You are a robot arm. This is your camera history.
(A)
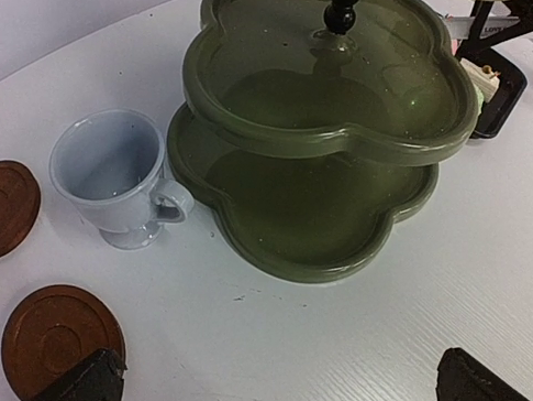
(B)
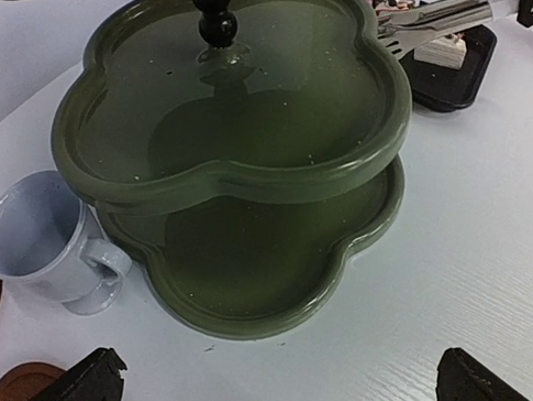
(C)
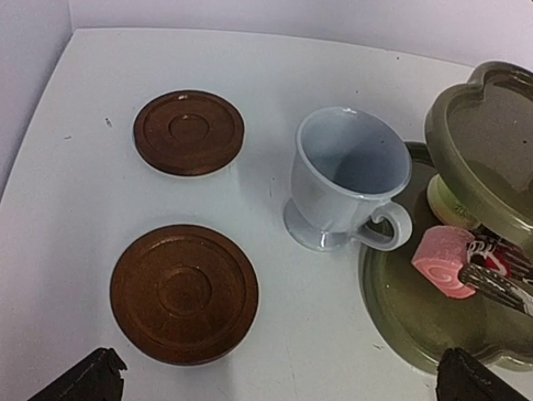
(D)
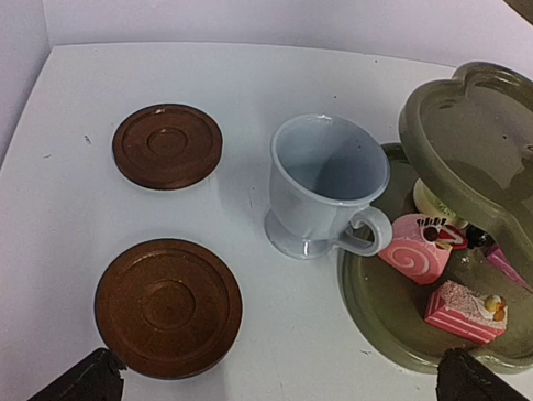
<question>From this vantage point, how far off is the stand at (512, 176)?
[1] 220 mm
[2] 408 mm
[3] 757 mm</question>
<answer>[1] 220 mm</answer>
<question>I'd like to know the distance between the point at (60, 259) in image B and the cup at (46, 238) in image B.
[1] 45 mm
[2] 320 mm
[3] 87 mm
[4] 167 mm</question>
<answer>[3] 87 mm</answer>
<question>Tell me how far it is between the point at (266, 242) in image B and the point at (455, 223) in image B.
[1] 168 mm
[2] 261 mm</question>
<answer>[1] 168 mm</answer>
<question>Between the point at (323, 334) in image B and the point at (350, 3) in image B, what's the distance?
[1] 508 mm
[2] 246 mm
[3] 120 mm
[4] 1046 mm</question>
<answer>[2] 246 mm</answer>
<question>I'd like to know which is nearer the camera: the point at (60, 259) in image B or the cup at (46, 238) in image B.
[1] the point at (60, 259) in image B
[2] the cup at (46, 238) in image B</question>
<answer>[1] the point at (60, 259) in image B</answer>
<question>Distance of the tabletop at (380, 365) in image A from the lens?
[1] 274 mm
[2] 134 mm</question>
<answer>[1] 274 mm</answer>
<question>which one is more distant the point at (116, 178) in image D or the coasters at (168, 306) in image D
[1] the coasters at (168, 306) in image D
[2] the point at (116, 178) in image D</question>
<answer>[2] the point at (116, 178) in image D</answer>
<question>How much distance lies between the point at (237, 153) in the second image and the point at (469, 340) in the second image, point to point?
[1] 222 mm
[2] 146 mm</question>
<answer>[1] 222 mm</answer>
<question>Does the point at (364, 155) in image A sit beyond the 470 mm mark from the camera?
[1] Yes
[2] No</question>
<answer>[2] No</answer>
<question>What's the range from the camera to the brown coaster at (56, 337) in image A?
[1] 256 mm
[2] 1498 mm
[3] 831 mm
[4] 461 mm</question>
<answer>[1] 256 mm</answer>
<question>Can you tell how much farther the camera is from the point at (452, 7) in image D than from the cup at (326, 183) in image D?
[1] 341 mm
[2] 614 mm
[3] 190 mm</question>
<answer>[3] 190 mm</answer>
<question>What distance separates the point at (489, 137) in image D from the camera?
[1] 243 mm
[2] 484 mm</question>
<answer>[1] 243 mm</answer>
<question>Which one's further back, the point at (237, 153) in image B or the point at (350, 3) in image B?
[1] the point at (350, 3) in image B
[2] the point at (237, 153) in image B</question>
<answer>[1] the point at (350, 3) in image B</answer>
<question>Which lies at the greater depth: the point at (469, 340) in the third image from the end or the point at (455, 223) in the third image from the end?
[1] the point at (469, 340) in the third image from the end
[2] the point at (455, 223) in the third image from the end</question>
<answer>[2] the point at (455, 223) in the third image from the end</answer>
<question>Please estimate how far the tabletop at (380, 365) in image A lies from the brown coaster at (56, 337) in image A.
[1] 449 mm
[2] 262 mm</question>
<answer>[2] 262 mm</answer>
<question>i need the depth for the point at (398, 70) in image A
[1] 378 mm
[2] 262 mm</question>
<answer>[2] 262 mm</answer>
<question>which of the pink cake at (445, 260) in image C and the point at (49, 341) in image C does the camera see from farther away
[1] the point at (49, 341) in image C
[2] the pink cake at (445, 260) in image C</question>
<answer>[2] the pink cake at (445, 260) in image C</answer>
